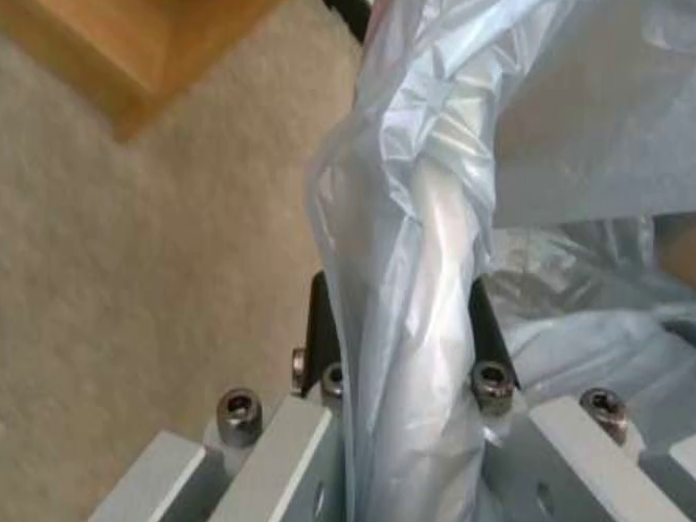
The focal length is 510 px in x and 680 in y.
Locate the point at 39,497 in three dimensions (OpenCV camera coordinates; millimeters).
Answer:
(-212, 122, 348)

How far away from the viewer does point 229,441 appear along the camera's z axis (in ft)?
0.320

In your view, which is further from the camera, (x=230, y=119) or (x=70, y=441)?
(x=230, y=119)

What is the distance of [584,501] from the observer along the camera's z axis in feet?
0.253

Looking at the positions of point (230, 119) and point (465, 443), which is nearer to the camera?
point (465, 443)

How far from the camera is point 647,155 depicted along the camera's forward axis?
0.565 ft

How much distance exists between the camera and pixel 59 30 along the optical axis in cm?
36.0

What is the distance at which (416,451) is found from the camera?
0.097m

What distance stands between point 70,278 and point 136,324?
6.1 centimetres

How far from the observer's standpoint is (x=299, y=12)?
0.706 meters

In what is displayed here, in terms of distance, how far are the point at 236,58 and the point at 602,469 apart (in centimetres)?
57.6

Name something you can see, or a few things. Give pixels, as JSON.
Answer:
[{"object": "bag", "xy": [570, 81]}]

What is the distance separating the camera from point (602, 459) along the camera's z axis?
8.0 cm

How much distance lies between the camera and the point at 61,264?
0.393 metres

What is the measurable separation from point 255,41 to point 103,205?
0.275 m

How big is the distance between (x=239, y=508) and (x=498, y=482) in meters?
0.051

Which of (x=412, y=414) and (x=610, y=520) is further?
(x=412, y=414)

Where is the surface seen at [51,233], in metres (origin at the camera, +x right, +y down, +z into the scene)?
(-0.229, -0.016, 0.391)
